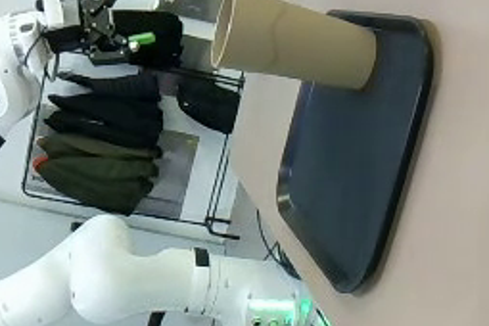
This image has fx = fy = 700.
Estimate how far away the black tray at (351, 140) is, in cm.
71.6
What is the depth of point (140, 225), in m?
4.67
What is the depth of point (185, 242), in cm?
471.0
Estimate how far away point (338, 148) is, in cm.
75.4
